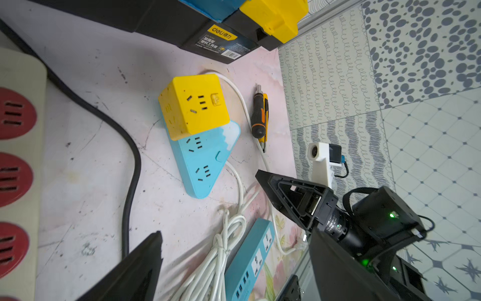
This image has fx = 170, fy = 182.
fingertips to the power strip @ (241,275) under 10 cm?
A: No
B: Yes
A
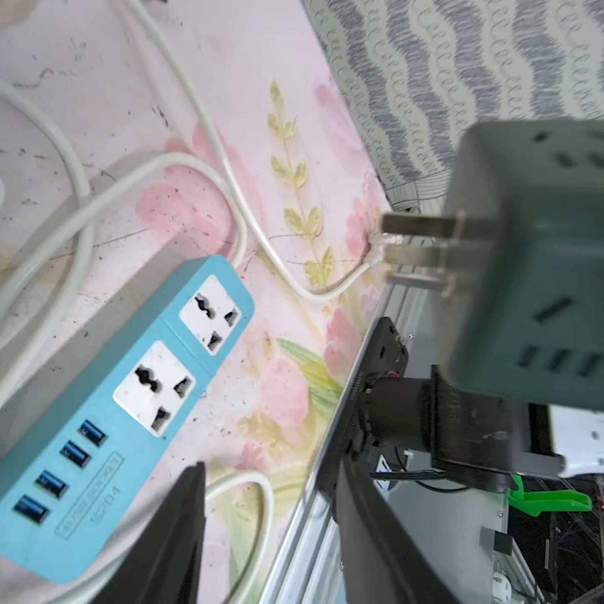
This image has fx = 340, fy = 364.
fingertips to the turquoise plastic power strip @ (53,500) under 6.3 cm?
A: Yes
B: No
B
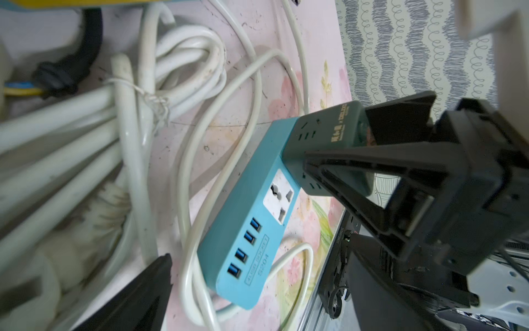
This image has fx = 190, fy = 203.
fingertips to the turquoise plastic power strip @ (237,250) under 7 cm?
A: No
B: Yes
B
